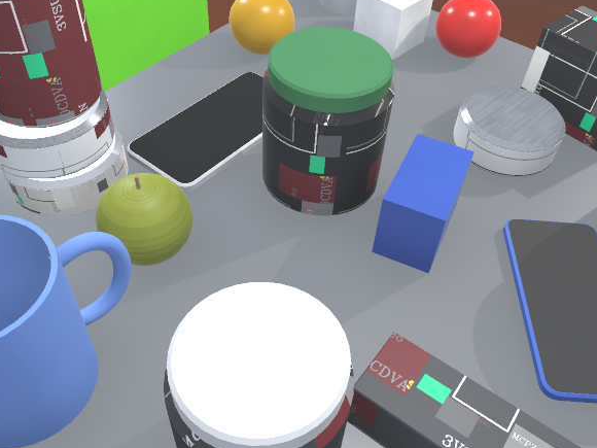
- the jar at (325,118) depth estimate: 37.8 centimeters.
- foreground pick, the mug at (43,343) vs the spot at pixel (135,242): The mug at (43,343).
- distance from camera to the phone at (205,134): 49.1 centimeters.
- depth reading for the spot at pixel (227,394): 24.3 centimeters.
- which nearer the spot at pixel (196,350) vs the spot at pixel (172,221): The spot at pixel (196,350).
- the spot at pixel (260,438) distance from lens: 23.2 centimeters.
- viewer distance to the spot at pixel (317,45): 40.3 centimeters.
- Euclidean distance the jar at (325,118) to the mug at (43,343): 20.5 centimeters.
